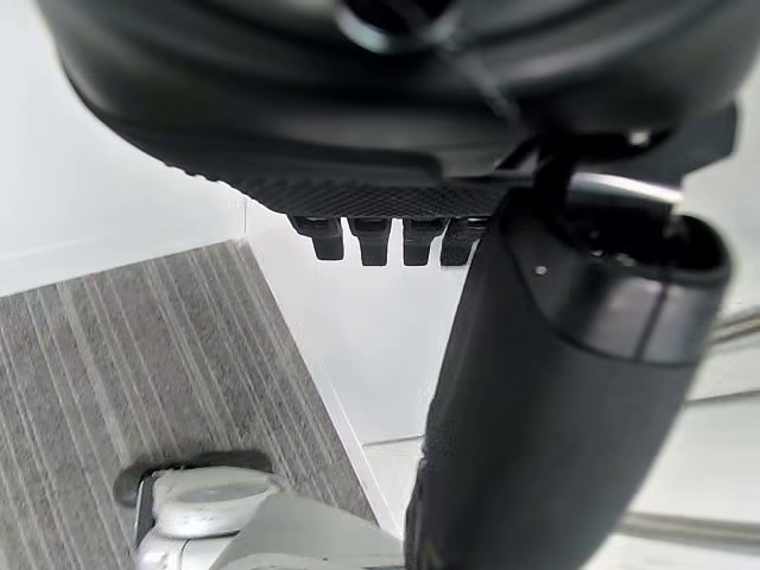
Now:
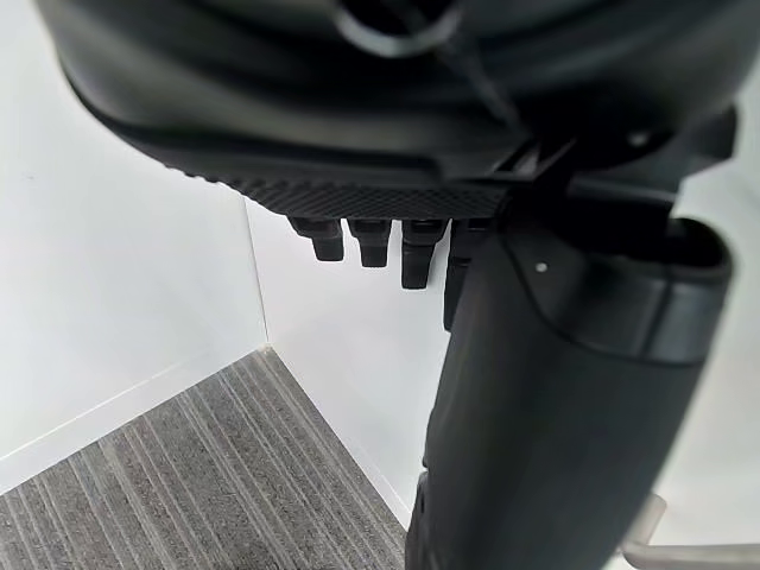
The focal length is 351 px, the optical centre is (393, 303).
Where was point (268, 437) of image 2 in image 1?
[227, 323]
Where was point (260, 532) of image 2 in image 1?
[201, 403]
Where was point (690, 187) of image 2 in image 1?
hidden
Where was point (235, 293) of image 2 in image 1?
hidden
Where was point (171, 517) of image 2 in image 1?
[117, 370]
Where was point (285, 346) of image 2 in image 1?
[261, 238]
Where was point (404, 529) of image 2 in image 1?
[336, 431]
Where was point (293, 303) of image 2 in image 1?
hidden
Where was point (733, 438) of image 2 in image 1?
hidden
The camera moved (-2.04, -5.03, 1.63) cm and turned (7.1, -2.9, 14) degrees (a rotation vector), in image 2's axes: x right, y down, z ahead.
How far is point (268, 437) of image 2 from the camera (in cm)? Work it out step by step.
Match in image 1: (227, 323)
Lens distortion: small
Without the rotation = (227, 323) rotated by (-7.1, 2.9, -14) degrees = (260, 404)
Parallax in y = 404 - 437 = -33 px
Pixels from centre = 404 - 303 = 101 px
Depth = (focal length * move down - pixels from centre * move ahead) / parallax = (351 * (-5.03) - 101 * 1.63) / (-33) = (-1765.53 - 164.63) / (-33) = -1930.16 / (-33) = 58.5 cm
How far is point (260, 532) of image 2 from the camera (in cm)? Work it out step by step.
Match in image 1: (201, 403)
Lens distortion: small
Without the rotation = (201, 403) rotated by (-7.1, 2.9, -14) degrees = (250, 492)
Parallax in y = 492 - 532 = -40 px
Pixels from centre = 492 - 303 = 189 px
Depth = (focal length * move down - pixels from centre * move ahead) / parallax = (351 * (-5.03) - 189 * 1.63) / (-40) = (-1765.53 - 308.07) / (-40) = -2073.6 / (-40) = 51.8 cm
